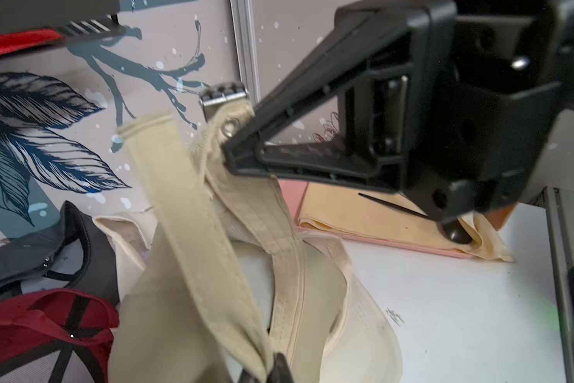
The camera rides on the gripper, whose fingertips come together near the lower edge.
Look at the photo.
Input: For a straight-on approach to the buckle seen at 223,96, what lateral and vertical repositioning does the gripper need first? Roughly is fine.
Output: left: 2 cm, up: 8 cm
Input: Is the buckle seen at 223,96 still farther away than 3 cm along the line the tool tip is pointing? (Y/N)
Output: Y
